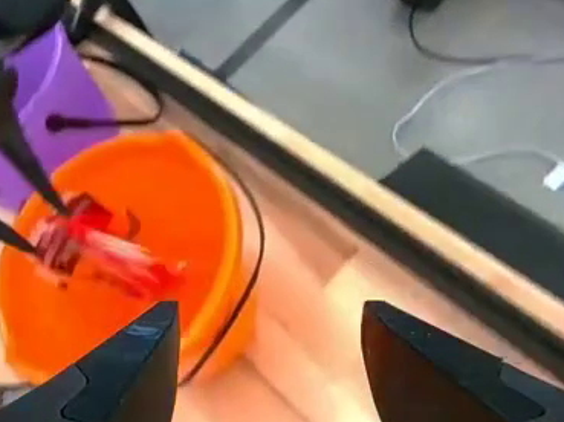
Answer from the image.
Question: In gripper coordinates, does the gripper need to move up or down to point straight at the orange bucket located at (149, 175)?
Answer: down

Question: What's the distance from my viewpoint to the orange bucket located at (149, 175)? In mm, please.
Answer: 351

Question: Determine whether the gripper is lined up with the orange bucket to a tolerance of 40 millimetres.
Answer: No.

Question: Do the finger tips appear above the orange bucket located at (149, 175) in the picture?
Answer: No.

